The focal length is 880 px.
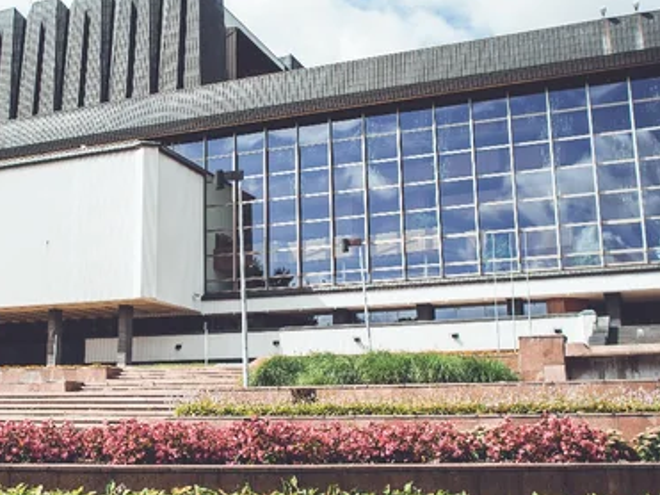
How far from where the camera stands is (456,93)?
4287 cm

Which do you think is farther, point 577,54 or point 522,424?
point 577,54

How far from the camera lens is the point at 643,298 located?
41145mm

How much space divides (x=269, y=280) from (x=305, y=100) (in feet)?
30.3

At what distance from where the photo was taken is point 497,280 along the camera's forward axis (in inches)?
1611

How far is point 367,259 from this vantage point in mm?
43245

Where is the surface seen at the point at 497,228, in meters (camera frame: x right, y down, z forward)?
(7.51, -0.87, 41.74)

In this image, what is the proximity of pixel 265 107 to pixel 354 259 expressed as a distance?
900cm

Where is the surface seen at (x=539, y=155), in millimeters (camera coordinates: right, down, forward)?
(9389, -4185, 41748)

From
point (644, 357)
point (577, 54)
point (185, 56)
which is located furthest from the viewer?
point (185, 56)

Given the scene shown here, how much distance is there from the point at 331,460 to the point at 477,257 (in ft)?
102

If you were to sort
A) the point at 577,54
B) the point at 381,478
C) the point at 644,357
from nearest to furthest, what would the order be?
the point at 381,478 → the point at 644,357 → the point at 577,54

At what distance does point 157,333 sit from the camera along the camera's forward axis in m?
45.7

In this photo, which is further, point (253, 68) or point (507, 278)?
point (253, 68)

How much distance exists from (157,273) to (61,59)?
86.2 feet

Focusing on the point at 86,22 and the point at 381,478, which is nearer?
the point at 381,478

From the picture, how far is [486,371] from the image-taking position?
21.2 meters

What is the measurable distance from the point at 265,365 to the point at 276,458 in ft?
40.1

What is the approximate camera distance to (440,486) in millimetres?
10956

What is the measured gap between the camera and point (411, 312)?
139 feet

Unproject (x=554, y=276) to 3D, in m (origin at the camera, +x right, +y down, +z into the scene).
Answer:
(9.59, 1.26, 40.11)

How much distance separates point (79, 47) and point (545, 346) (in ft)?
153

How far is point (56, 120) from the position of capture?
49.5m
